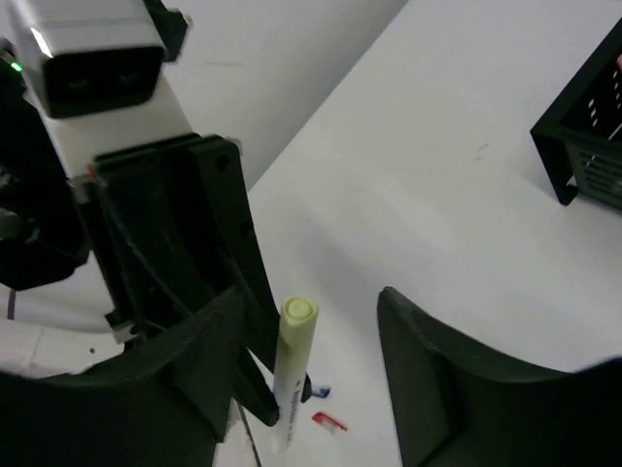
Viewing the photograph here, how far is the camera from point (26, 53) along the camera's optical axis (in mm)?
126

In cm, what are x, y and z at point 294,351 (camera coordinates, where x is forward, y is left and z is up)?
(13.9, 0.8, -4.1)

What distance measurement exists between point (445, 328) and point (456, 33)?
60.6 centimetres

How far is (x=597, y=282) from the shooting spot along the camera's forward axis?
338mm

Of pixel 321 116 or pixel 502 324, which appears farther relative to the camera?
pixel 321 116

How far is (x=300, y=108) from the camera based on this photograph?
814 millimetres

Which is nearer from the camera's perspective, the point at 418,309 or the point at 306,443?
the point at 418,309

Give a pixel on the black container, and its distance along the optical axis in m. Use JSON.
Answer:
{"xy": [582, 147], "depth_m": 0.269}

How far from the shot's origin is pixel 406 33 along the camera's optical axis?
65.0 centimetres

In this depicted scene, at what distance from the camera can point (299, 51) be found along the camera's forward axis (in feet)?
2.457

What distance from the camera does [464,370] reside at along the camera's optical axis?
68 millimetres

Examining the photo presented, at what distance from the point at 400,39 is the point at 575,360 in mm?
560

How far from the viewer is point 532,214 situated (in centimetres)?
39.8

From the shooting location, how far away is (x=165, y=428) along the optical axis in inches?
2.68

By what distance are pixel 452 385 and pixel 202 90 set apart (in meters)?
0.754

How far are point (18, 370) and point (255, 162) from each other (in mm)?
561

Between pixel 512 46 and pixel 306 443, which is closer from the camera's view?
pixel 306 443

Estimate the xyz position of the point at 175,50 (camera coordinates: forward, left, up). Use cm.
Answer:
(15.1, 5.7, 7.5)
